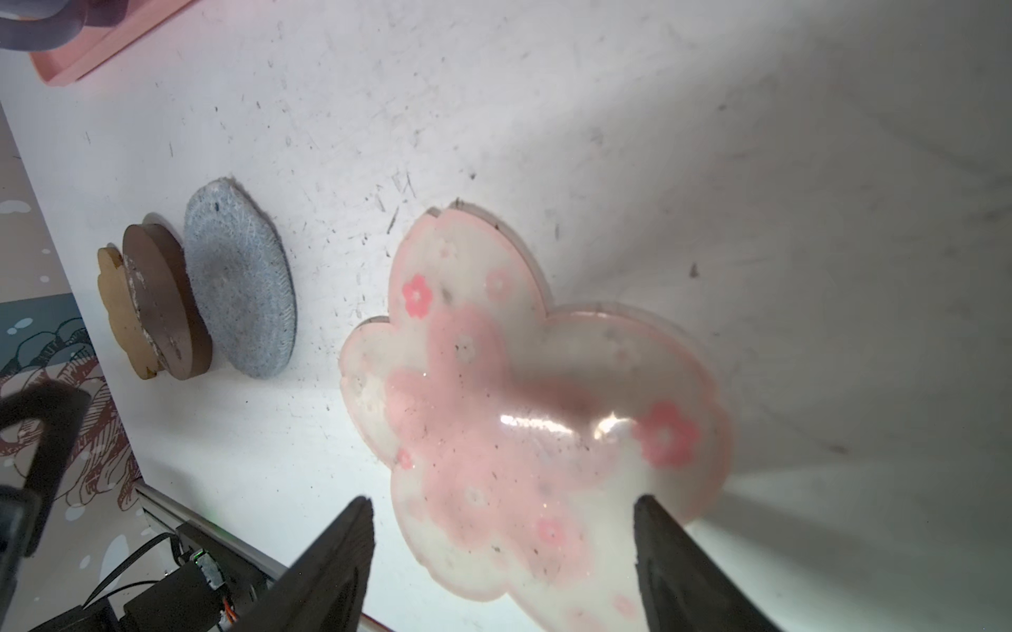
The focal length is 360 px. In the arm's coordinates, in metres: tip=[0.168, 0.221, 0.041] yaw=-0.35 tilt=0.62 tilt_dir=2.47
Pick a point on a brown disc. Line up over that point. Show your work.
Brown disc: pixel (153, 253)
Spot straight below the gripper: (550, 451)
Offset right in the image ~ -0.284 m
Offset up in the image ~ 0.044 m
Image right, in the arm's axes = (cos(yaw), sin(yaw)) = (cos(-0.35), sin(-0.35)) = (0.939, -0.343)
Image up, in the arm's axes = (-sin(yaw), cos(yaw)) = (0.343, 0.939)
Move = offset right * image right + offset up * image up = -0.284 * (0.939, -0.343) + 0.044 * (0.343, 0.939) = (-0.252, 0.139) m
New position = tip + move = (0.168, 0.221) + (-0.252, 0.139) = (-0.084, 0.360) m
Distance to move = sqrt((-0.252)**2 + 0.139**2) = 0.288 m
Lined up to begin with (within 0.02 m)? 0.288 >= 0.02, so no
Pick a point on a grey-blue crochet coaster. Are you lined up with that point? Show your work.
Grey-blue crochet coaster: pixel (237, 264)
Spot straight below the gripper: (550, 451)
Offset right in the image ~ -0.180 m
Offset up in the image ~ 0.044 m
Image right, in the arm's axes = (cos(yaw), sin(yaw)) = (cos(-0.35), sin(-0.35)) = (0.939, -0.343)
Image up, in the arm's axes = (-sin(yaw), cos(yaw)) = (0.343, 0.939)
Move = offset right * image right + offset up * image up = -0.180 * (0.939, -0.343) + 0.044 * (0.343, 0.939) = (-0.154, 0.103) m
New position = tip + move = (0.168, 0.221) + (-0.154, 0.103) = (0.014, 0.324) m
Distance to move = sqrt((-0.154)**2 + 0.103**2) = 0.185 m
Lined up (within 0.02 m)? 0.185 >= 0.02, so no
